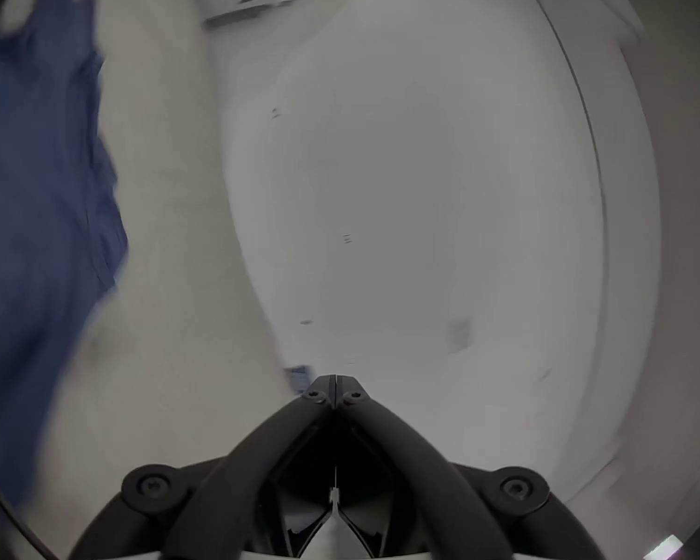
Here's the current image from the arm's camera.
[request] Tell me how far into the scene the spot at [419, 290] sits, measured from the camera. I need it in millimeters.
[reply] 1288 mm.
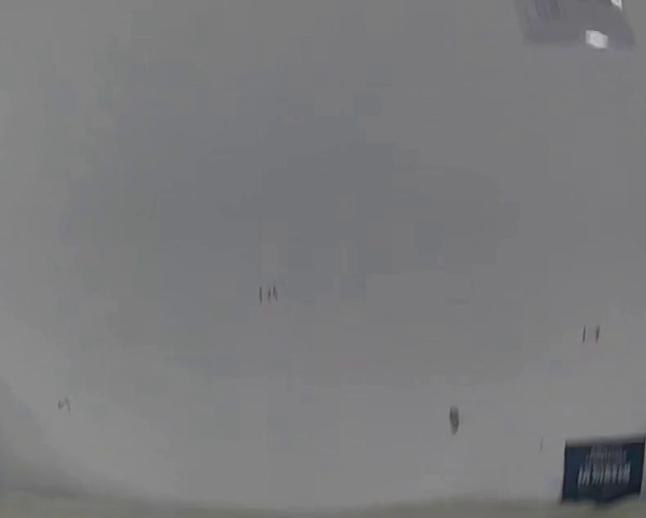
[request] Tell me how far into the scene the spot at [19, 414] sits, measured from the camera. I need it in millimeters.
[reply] 1102 mm.
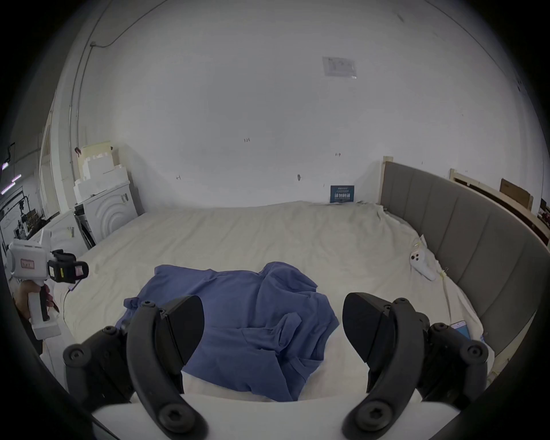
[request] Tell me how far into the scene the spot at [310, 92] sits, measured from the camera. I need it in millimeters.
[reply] 818 mm.
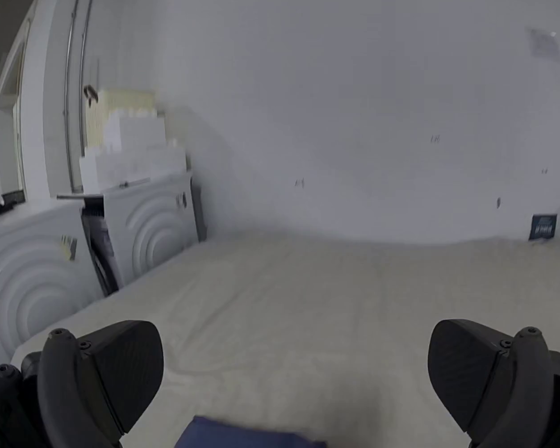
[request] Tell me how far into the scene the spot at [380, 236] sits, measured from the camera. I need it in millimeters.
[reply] 1135 mm.
